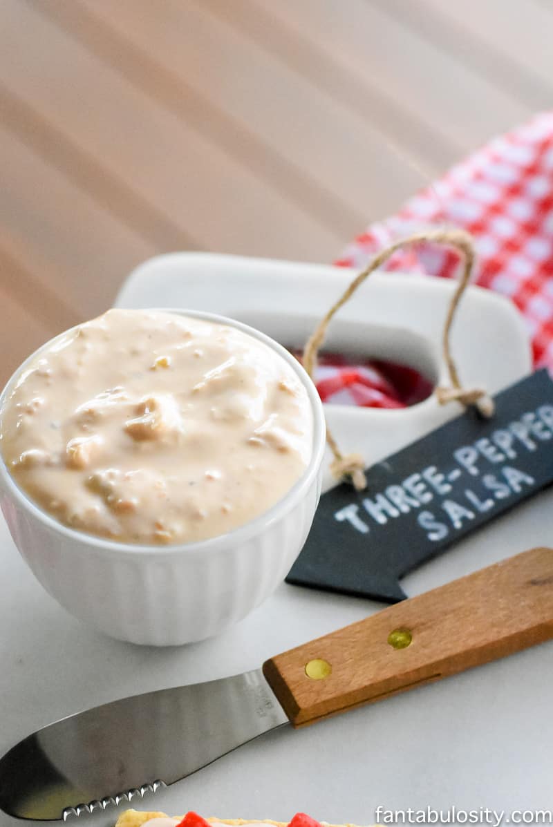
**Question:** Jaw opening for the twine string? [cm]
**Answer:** Something like 6.2 centimeters.

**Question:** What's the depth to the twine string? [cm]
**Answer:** 50.2 centimeters from the camera.

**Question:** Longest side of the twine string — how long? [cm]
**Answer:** Around 9.0 centimeters long.

